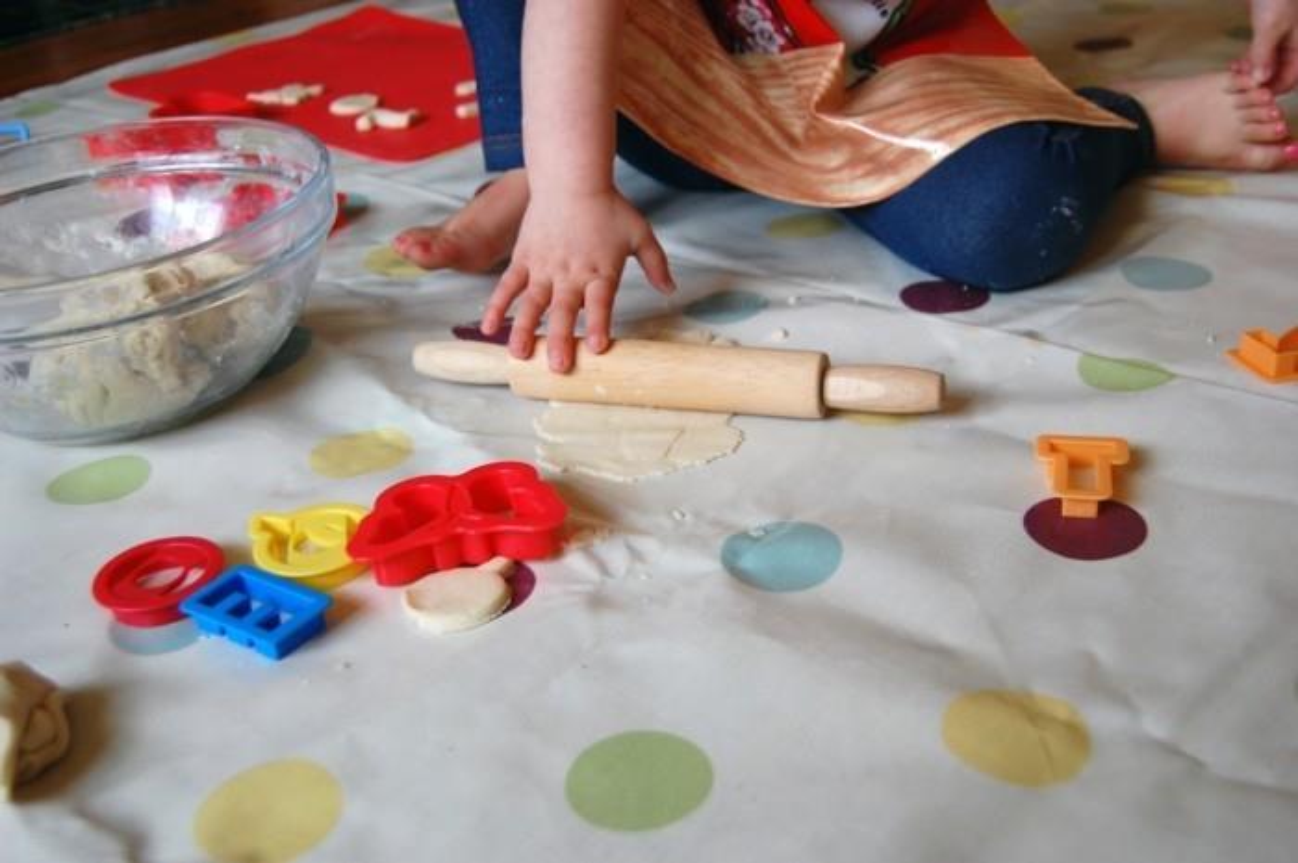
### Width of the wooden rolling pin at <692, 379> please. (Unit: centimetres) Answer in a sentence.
Edge to edge, the wooden rolling pin at <692, 379> spans 2.6 centimeters.

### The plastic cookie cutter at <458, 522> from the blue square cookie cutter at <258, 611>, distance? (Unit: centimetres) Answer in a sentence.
The real-world distance between the plastic cookie cutter at <458, 522> and the blue square cookie cutter at <258, 611> is approximately 8.1 centimeters.

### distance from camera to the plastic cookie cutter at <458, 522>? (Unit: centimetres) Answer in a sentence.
The plastic cookie cutter at <458, 522> appears at a camera distance of 74.7 centimeters.

